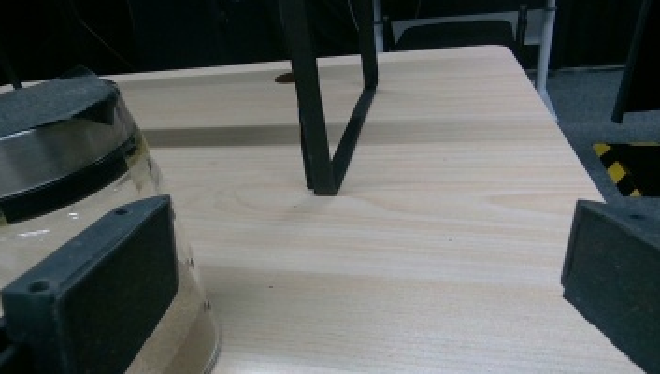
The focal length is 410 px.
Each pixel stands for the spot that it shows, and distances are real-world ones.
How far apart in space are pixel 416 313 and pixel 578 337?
5.8 centimetres

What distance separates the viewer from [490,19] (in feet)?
5.578

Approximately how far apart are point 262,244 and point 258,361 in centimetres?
7.2

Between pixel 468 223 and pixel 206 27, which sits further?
pixel 206 27

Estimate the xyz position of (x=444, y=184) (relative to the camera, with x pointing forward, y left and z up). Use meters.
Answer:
(0.244, -0.068, 0.002)

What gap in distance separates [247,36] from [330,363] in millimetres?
2071

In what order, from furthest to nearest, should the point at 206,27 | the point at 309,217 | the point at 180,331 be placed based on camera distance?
1. the point at 206,27
2. the point at 309,217
3. the point at 180,331

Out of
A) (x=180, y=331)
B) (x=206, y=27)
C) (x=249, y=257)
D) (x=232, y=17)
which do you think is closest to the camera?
(x=180, y=331)

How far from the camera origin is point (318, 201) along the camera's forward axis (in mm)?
247

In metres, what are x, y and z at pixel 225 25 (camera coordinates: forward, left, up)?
(1.770, 0.460, 0.710)

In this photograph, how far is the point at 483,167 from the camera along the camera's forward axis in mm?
254

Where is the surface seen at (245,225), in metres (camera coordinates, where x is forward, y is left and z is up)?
(0.235, 0.049, -0.022)

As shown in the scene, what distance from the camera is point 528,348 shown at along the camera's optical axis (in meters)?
0.145

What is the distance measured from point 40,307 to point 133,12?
196.0 centimetres

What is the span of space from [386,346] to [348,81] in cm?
34.4

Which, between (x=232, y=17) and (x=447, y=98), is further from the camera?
(x=232, y=17)

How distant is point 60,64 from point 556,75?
2239mm

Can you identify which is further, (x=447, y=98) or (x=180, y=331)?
(x=447, y=98)

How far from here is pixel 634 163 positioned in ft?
4.026

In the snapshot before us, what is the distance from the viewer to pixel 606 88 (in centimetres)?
181.2

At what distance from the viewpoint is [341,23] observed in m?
2.203

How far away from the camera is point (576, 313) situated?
155mm

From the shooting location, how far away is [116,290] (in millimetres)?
67
